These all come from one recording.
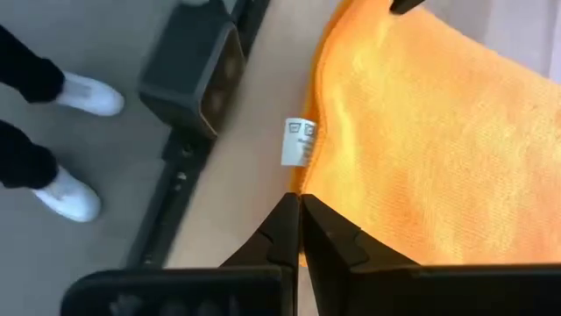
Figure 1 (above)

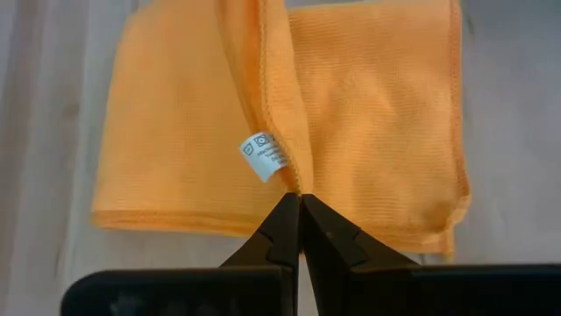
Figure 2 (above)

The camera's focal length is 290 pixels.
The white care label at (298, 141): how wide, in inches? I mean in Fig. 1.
0.5
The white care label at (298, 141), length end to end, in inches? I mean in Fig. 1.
0.8
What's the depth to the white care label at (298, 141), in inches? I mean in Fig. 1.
4.5
